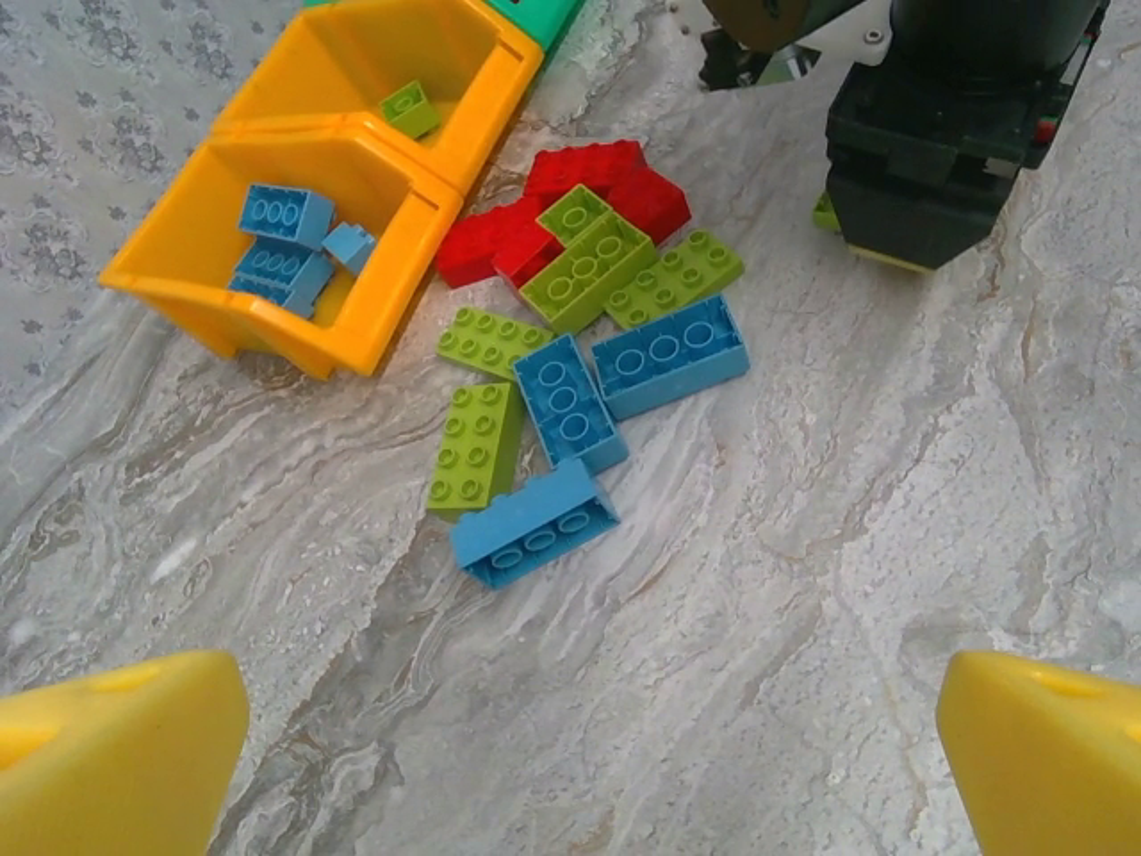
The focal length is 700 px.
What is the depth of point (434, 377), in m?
0.379
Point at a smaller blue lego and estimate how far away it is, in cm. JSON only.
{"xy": [350, 245], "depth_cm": 40.6}
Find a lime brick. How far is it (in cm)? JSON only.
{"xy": [482, 339], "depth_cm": 36.6}
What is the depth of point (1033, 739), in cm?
7.5
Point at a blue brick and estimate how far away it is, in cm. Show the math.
Pixel: (687, 352)
Edges: (599, 386), (736, 331)
Apparent span = √((736 - 599)² + (386 - 331)²) = 148 px
Actual span ≈ 6.4 cm
Depth = focal length × actual span / apparent span = 700 × 6.4 / 148 = 30.3 cm
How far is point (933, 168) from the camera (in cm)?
22.5
